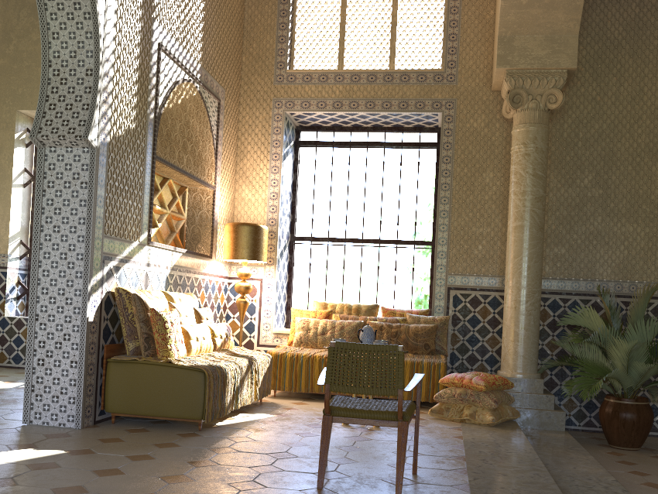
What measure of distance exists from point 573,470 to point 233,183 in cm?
769

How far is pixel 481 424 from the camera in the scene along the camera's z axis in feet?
29.7

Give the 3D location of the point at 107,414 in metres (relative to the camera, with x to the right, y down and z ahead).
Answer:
(-2.63, 2.00, 8.06)

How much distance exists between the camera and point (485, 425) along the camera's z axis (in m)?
9.02

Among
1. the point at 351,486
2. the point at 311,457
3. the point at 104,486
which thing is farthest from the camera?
the point at 311,457

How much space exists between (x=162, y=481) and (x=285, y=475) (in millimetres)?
1056

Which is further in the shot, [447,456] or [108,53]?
[108,53]

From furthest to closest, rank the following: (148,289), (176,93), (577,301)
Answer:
(577,301) → (176,93) → (148,289)

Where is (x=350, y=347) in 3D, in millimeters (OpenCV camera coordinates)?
(175, 822, 5574)

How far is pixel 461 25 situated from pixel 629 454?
24.8 ft

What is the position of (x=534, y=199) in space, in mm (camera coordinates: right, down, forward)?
(3226, -741, 10817)

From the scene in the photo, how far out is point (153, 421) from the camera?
813cm

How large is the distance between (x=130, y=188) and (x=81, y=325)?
6.26ft

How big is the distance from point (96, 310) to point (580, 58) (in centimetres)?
889

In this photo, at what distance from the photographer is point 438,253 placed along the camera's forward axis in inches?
468

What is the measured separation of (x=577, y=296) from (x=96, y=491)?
876 centimetres

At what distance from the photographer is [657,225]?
37.2ft

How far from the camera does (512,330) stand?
10.7 m

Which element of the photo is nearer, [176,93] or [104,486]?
[104,486]

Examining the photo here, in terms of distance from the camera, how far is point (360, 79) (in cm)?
1243

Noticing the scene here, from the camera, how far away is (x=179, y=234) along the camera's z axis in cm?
1093

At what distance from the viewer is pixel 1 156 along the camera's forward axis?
1351cm

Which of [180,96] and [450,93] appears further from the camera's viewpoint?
[450,93]
